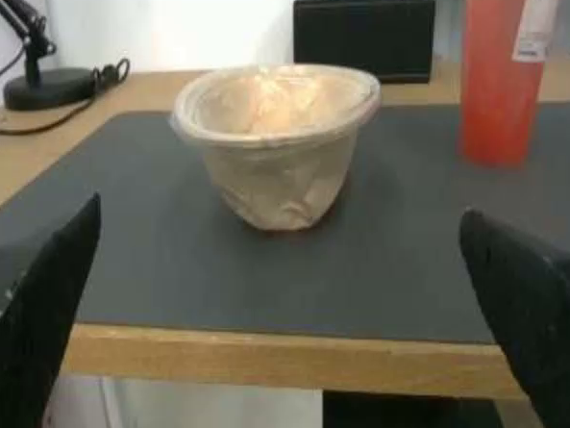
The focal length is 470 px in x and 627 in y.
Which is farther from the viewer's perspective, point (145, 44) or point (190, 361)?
point (145, 44)

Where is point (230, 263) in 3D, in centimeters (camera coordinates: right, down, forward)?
(-3.7, 2.4, 30.9)

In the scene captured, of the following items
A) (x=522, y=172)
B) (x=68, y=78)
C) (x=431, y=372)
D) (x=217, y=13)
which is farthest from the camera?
(x=217, y=13)

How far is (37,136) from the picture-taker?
21.94 inches

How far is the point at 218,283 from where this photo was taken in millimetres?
292

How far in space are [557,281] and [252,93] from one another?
345mm

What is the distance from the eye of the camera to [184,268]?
307 mm

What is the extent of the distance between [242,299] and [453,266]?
130 mm

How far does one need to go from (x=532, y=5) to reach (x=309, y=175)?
8.50 inches

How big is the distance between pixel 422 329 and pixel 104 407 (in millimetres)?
1042

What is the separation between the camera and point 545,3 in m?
0.377

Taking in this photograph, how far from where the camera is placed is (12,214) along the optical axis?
0.376 m

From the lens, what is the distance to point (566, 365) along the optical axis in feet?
0.300

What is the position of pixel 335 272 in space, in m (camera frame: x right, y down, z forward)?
(0.031, 0.028, 0.297)

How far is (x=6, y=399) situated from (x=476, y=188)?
366mm

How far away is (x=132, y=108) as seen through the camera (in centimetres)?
65.9

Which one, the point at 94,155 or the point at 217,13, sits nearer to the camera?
the point at 94,155

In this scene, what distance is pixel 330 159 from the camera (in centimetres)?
29.9

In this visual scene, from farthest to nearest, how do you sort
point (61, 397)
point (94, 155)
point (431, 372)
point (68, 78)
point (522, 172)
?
point (61, 397) > point (68, 78) > point (94, 155) > point (522, 172) > point (431, 372)

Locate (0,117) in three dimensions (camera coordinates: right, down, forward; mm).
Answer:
(-419, -107, 655)

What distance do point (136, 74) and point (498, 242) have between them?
84.5cm

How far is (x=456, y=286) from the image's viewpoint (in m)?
0.281

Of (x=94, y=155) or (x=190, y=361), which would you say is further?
(x=94, y=155)
